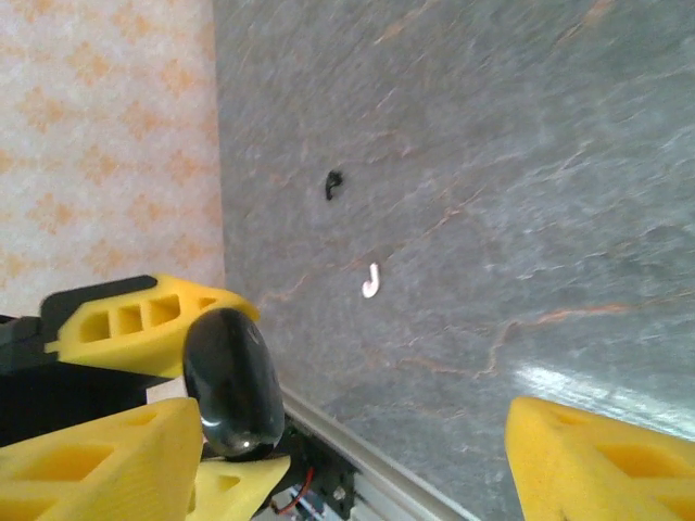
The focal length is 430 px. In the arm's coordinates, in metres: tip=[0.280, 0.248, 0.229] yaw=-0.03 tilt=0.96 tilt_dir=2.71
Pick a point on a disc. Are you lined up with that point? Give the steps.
Disc: pixel (234, 380)
Going straight down, the gripper lands at: (672, 293)
Offset right in the picture ≈ -0.041 m
Offset up in the picture ≈ -0.002 m
Picture right, in the arm's axes = (cos(yaw), sin(yaw)) = (cos(-0.03), sin(-0.03)) = (1.000, -0.030)
Picture up, in the arm's axes = (-sin(yaw), cos(yaw)) = (0.030, 1.000)
Move = offset right * picture right + offset up * picture up = -0.041 * (1.000, -0.030) + (-0.002) * (0.030, 1.000) = (-0.041, -0.001) m
Target = tip + move = (0.280, 0.248) + (-0.041, -0.001) = (0.239, 0.247) m
Length of the move = sqrt((-0.041)^2 + (-0.001)^2) = 0.041 m
Lined up (within 0.02 m)? 0.041 >= 0.02, so no
